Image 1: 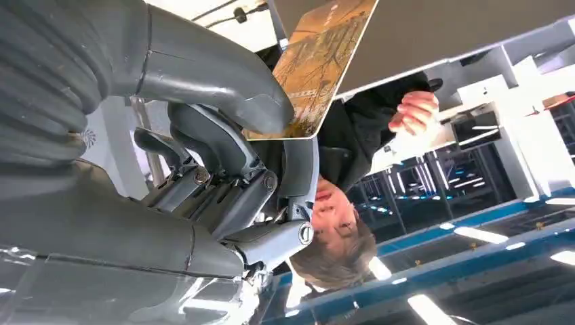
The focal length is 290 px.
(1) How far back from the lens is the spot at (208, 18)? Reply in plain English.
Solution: About 48.9 cm.
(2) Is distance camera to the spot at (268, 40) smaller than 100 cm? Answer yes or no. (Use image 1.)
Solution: Yes.
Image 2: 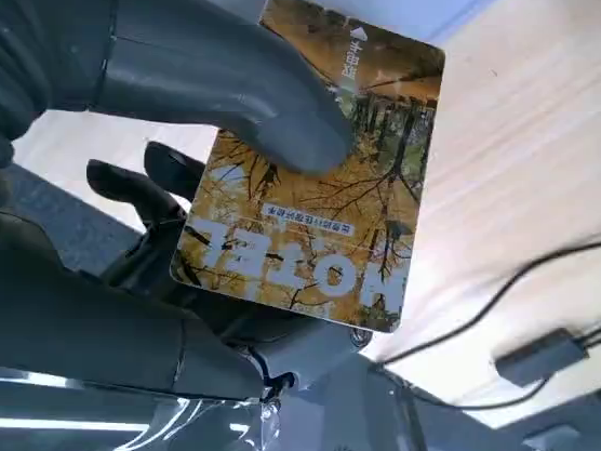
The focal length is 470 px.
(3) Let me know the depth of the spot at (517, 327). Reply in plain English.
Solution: 37.8 cm from the camera.
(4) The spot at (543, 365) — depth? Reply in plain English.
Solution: Its depth is about 39.9 cm.
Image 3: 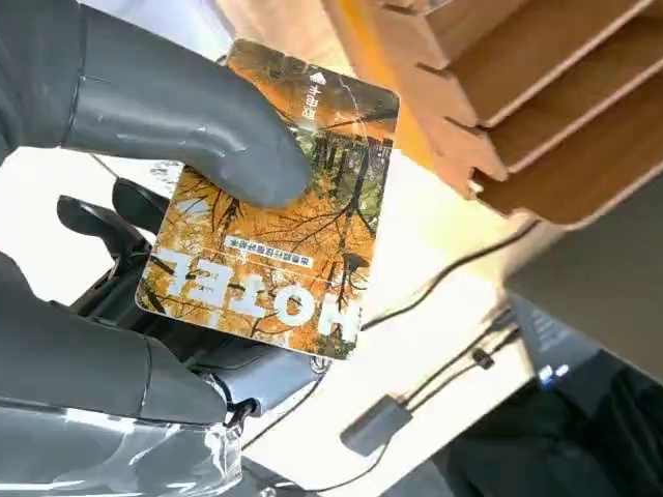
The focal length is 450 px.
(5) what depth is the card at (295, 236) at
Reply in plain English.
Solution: The camera is 11.4 cm from the card at (295, 236).
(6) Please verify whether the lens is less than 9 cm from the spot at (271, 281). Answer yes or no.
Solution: No.
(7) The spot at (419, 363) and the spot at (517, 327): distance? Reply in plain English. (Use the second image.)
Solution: Roughly 8.9 cm.
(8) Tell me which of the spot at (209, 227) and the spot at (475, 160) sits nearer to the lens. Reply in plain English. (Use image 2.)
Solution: That would be the spot at (209, 227).
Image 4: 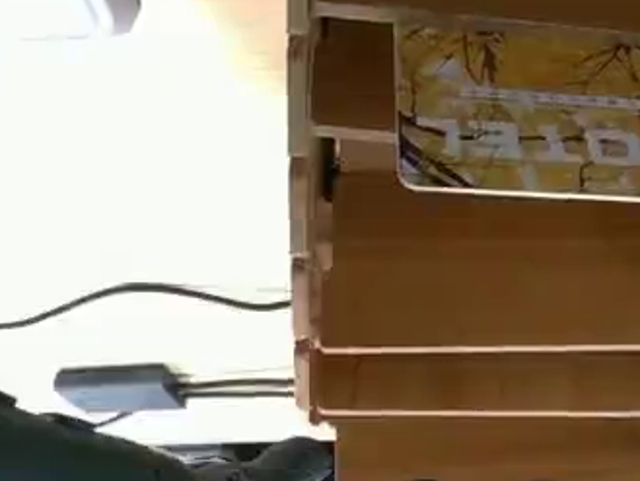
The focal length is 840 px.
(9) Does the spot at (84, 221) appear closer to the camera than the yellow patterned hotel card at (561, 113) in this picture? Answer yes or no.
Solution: No.
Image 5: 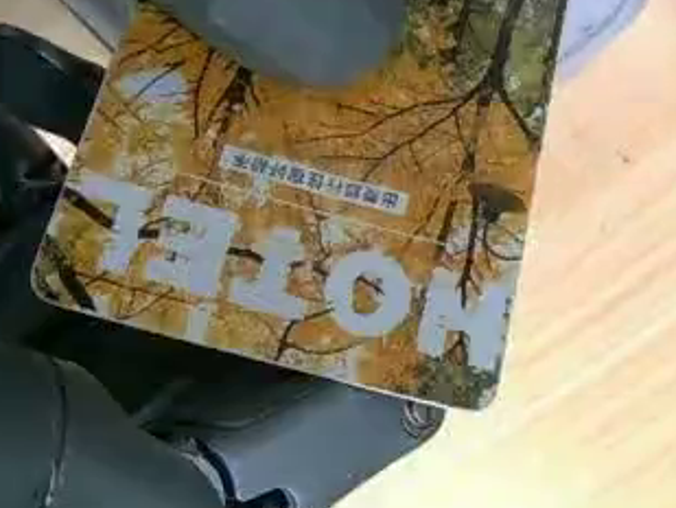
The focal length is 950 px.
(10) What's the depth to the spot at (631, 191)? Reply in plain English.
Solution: The depth is 24.1 cm.
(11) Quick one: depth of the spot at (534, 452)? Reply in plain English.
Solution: Maybe 29.1 cm.
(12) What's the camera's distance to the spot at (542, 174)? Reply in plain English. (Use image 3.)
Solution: Close to 21.7 cm.
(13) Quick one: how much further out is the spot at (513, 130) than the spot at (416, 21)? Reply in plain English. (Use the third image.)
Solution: About 3.3 cm.
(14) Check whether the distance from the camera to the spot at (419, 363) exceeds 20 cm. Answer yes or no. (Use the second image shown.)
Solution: Yes.
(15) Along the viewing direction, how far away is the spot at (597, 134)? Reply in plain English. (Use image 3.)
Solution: It's about 21.8 cm away.
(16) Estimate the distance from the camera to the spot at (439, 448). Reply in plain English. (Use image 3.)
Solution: It's 59.7 cm away.
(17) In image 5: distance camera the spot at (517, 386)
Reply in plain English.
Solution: I'd estimate 27.4 cm.
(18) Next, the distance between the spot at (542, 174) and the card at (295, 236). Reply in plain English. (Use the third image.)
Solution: 15.2 cm or so.
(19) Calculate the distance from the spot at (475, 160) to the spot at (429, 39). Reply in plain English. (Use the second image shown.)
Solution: About 9.9 cm.
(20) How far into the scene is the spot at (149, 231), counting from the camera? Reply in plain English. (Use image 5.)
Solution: About 11.0 cm.
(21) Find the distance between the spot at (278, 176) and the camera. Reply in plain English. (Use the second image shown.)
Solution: About 11.6 cm.
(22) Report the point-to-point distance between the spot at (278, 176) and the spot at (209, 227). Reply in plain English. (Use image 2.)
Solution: Around 2.1 cm.
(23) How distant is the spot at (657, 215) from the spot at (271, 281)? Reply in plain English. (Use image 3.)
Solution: Close to 39.9 cm.
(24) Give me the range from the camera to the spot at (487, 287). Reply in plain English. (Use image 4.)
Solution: It's 20.7 cm away.
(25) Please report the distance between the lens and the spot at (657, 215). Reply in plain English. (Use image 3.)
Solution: About 39.0 cm.
